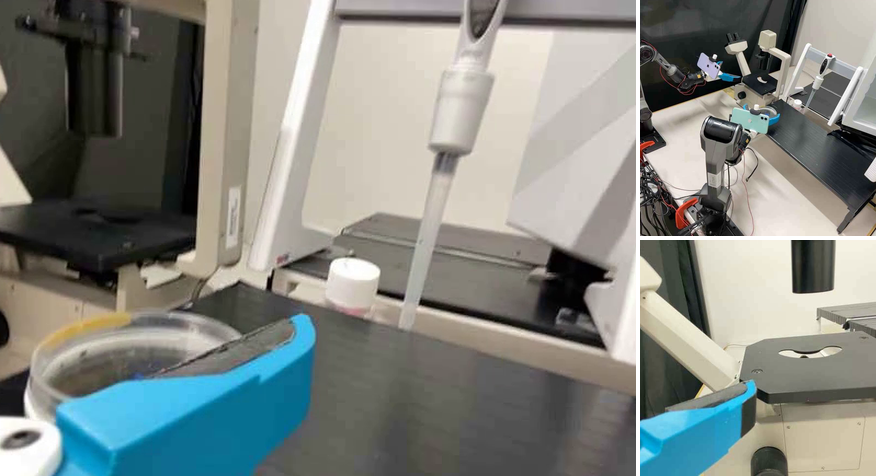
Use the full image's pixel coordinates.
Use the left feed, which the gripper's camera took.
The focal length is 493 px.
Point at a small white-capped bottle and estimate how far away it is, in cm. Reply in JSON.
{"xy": [353, 285], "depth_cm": 37.6}
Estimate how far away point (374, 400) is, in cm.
24.7
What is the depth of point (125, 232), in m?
0.444
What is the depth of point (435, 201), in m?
0.373
